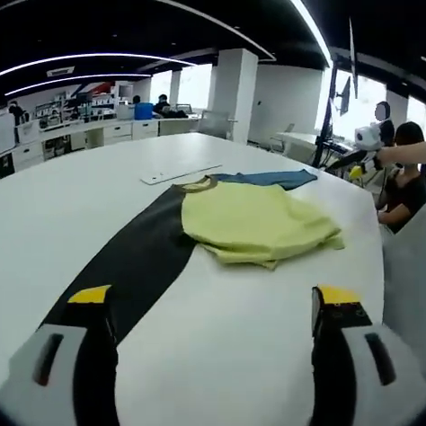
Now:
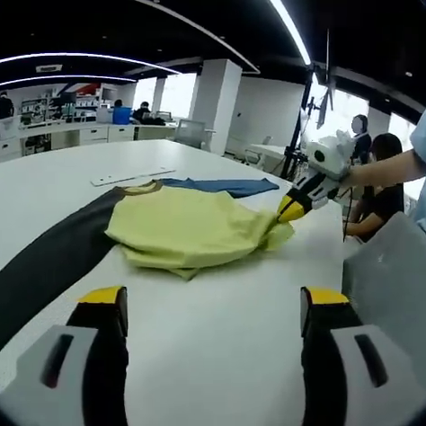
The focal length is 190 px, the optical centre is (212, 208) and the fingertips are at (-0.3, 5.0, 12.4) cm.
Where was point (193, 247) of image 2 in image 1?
[271, 240]
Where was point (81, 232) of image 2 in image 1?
[158, 233]
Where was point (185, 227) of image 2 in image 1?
[255, 222]
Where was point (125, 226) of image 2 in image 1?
[198, 224]
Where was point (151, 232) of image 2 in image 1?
[226, 228]
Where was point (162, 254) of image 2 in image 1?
[245, 249]
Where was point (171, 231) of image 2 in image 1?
[243, 226]
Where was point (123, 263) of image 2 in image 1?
[210, 261]
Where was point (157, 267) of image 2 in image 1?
[245, 261]
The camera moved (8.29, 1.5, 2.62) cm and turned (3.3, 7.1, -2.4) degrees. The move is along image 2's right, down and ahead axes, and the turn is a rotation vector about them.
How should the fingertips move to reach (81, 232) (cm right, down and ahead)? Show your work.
In image 1: (158, 233)
Lens distortion: too large to triangulate
Estimated depth: about 25.2 cm
Right of the camera: about -21.1 cm
Down from the camera: about 3.8 cm
From the fingertips = (right, down, depth) - fingertips = (-21.1, 3.8, 25.2) - (-0.3, 5.0, 12.4) = (-20.8, -1.2, 12.8) cm
Would closing now pinch that exact spot? no
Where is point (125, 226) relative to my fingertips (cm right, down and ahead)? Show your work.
In image 1: (198, 224)
Lens distortion: too large to triangulate
Estimated depth: about 29.2 cm
Right of the camera: about -14.4 cm
Down from the camera: about 2.9 cm
From the fingertips = (right, down, depth) - fingertips = (-14.4, 2.9, 29.2) - (-0.3, 5.0, 12.4) = (-14.1, -2.1, 16.8) cm
Would closing now pinch that exact spot? no
